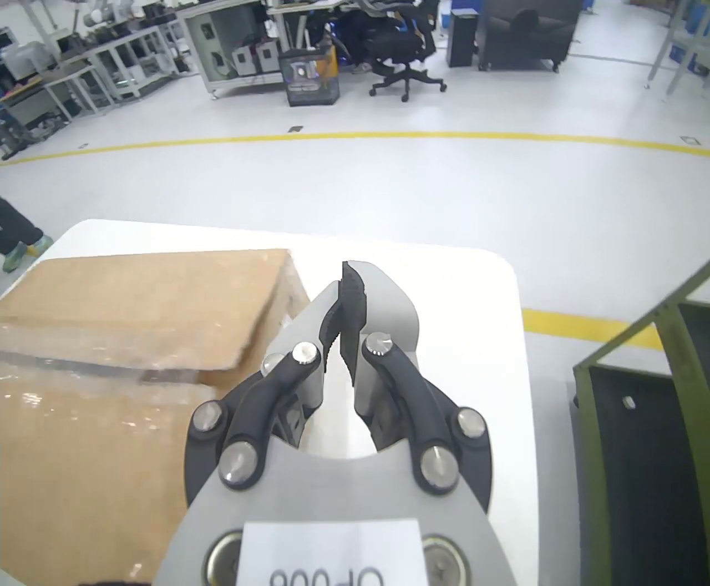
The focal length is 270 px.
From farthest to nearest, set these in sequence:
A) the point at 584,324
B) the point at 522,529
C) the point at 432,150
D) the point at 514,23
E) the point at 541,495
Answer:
the point at 514,23 → the point at 432,150 → the point at 584,324 → the point at 541,495 → the point at 522,529

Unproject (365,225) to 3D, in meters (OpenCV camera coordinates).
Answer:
(0.095, -0.281, 1.387)

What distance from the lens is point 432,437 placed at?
61 mm

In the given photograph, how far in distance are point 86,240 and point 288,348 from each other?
770 millimetres

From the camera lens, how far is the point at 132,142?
2482 mm

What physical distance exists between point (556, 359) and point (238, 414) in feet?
3.677

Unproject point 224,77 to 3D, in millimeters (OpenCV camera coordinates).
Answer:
(-1317, -2173, 2766)

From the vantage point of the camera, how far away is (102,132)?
2.815m

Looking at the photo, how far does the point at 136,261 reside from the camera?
0.836 ft

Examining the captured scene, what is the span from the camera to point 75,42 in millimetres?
2782

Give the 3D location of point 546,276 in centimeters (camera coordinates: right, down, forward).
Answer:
(83.3, -1.2, 107.4)

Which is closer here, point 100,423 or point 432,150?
point 100,423

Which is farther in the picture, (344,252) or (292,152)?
(292,152)

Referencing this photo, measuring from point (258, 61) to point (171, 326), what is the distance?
11.062 ft

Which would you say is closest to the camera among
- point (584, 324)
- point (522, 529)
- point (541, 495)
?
point (522, 529)

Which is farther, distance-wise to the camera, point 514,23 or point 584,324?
point 514,23

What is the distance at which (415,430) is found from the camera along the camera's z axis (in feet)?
0.205

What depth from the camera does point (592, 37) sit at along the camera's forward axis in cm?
297.5

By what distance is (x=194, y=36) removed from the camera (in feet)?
8.198

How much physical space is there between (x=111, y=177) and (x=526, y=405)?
2.967m

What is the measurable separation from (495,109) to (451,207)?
4.271ft

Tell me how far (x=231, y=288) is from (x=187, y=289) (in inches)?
1.62

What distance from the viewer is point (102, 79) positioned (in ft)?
10.293
